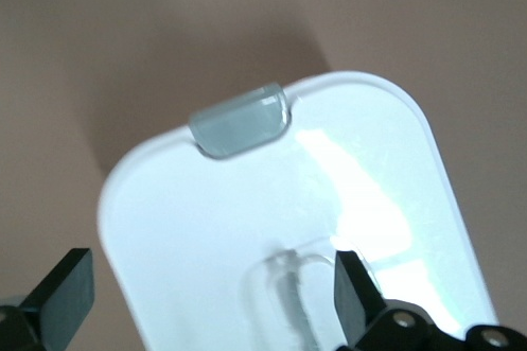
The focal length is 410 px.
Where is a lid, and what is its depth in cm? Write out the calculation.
Location: (228, 213)
Edge pixels: (124, 295), (448, 183)
Apparent size = √((448 - 124)² + (295 - 183)²) = 343 px
True size ≈ 24.0 cm
Distance = focal length · true size / apparent size = 410 · 24.0 / 343 = 28.7 cm
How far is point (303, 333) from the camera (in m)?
0.294
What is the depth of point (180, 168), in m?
0.275
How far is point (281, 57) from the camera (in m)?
0.422
